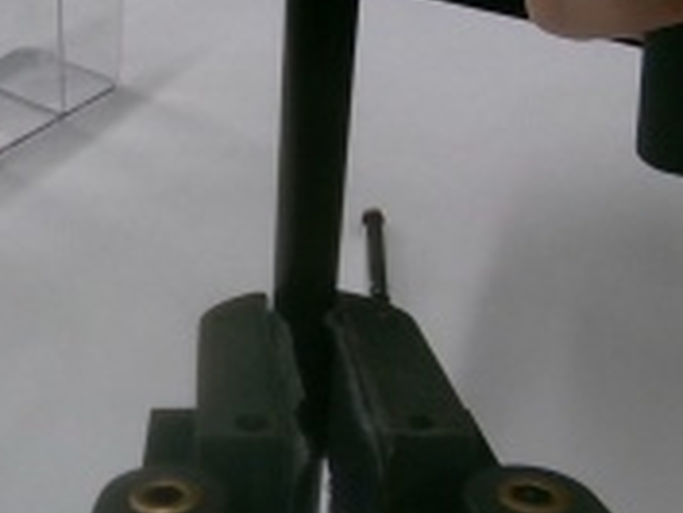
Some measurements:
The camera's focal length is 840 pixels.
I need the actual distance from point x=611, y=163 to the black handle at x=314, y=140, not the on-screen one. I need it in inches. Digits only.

12.1

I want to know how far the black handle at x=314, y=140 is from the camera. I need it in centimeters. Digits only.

9.3

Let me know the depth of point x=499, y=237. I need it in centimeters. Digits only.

31.5

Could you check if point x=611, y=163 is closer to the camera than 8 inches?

No.

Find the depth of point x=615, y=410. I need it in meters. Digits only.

0.249

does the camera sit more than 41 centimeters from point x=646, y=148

No.

